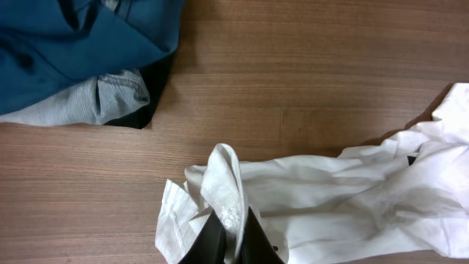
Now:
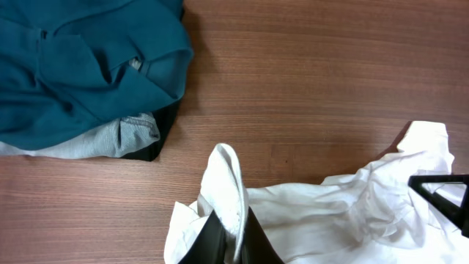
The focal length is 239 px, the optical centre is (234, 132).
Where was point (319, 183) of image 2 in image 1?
[337, 156]
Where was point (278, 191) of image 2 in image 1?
[288, 165]
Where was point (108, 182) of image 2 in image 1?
[94, 152]
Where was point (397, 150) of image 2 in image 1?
[432, 118]
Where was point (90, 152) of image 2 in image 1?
[64, 118]
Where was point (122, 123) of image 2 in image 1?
[100, 83]
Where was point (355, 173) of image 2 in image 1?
[379, 144]
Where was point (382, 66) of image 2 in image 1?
[425, 12]
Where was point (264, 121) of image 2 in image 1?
[276, 81]
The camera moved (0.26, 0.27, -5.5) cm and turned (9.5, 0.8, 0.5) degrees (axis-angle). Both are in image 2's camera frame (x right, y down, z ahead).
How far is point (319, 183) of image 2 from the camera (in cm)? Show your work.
Same point in image 1: (337, 156)
Lens distortion: small
Without the rotation = (337, 156) rotated by (-9.5, -0.8, -0.5) degrees = (337, 196)
Disparity in x = 337 - 319 = 18 px
Pixels from centre = 337 - 234 = 103 px
Depth = (focal length × move right - pixels from centre × move ahead) / disparity = (239 × 0.26 - 103 × (-5.5)) / 18 = (62.14 - (-566.5)) / 18 = 628.64 / 18 = 34.9 cm
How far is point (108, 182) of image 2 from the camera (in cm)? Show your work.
Same point in image 1: (94, 152)
Lens distortion: small
Without the rotation = (94, 152) rotated by (-9.5, -0.8, -0.5) degrees = (86, 194)
Disparity in x = 86 - 108 = -22 px
Pixels from centre = 86 - 234 = -148 px
Depth = (focal length × move right - pixels from centre × move ahead) / disparity = (239 × 0.26 - (-148) × (-5.5)) / (-22) = (62.14 - 814) / (-22) = -751.86 / (-22) = 34.2 cm
